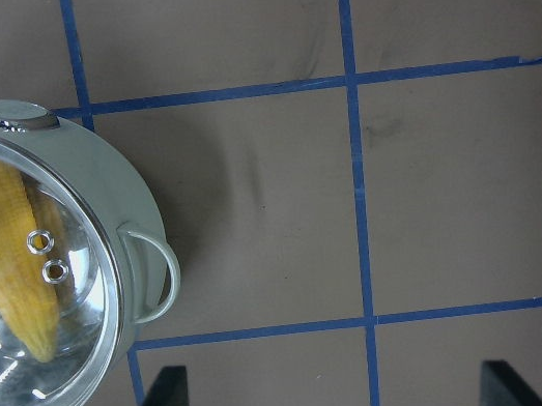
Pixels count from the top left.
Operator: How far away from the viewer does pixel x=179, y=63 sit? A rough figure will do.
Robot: About 44 cm
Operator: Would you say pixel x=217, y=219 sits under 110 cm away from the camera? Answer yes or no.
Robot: Yes
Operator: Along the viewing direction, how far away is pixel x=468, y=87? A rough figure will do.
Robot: About 43 cm
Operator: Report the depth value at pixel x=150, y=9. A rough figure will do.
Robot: About 43 cm
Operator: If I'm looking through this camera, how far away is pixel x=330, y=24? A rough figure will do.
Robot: About 42 cm
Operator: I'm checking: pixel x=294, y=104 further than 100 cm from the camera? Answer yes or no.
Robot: No
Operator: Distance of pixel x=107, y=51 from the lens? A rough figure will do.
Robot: About 44 cm
